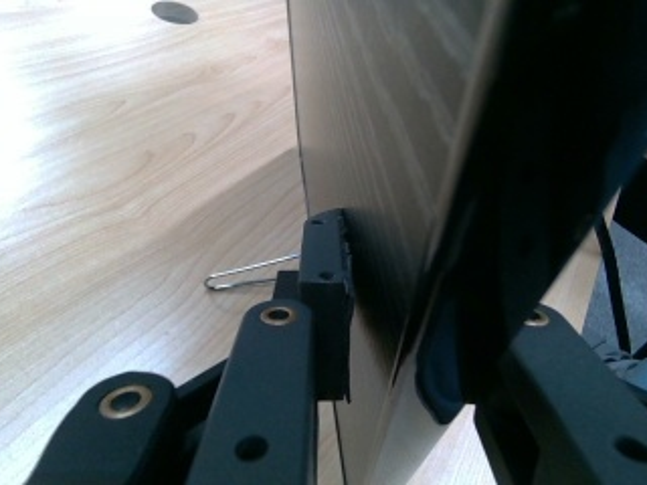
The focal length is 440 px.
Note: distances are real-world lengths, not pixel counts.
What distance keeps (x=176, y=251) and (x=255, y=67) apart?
0.835 feet

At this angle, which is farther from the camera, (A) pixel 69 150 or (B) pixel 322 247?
(A) pixel 69 150

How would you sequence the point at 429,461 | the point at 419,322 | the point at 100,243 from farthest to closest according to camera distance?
the point at 100,243 → the point at 429,461 → the point at 419,322

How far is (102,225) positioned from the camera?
0.288 m

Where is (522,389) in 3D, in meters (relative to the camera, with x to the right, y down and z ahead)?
(0.029, 0.021, 0.063)

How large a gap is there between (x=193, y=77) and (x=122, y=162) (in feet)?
0.446

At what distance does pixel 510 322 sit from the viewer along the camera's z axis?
61mm

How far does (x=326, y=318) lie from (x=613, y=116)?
56mm

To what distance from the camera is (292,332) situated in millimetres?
72

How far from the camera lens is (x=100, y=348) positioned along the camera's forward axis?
0.785 ft

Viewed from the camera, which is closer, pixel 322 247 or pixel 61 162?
pixel 322 247

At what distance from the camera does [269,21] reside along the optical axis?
0.536 m

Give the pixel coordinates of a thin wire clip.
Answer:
(247,273)

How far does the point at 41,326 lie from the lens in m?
0.238

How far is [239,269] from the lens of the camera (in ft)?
0.971

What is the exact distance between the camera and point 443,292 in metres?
0.056

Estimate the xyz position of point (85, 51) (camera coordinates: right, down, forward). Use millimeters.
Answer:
(-216, -174, 398)

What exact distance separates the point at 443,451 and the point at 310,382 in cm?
23.4
